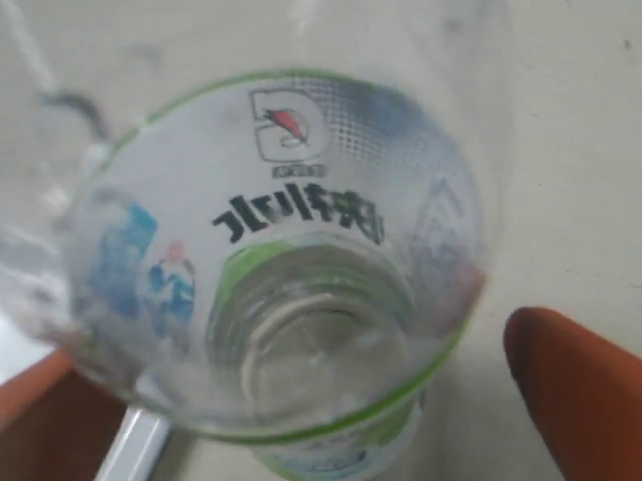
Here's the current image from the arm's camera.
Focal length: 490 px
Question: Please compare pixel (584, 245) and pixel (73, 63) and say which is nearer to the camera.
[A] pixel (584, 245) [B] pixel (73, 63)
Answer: A

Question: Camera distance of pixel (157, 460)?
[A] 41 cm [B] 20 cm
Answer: B

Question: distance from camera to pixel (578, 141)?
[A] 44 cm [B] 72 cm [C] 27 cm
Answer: C

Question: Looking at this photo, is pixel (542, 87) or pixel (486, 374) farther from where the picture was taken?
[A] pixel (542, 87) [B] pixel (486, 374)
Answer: A

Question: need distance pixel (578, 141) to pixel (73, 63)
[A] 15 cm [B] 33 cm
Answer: B

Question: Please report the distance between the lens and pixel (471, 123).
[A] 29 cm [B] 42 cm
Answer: A

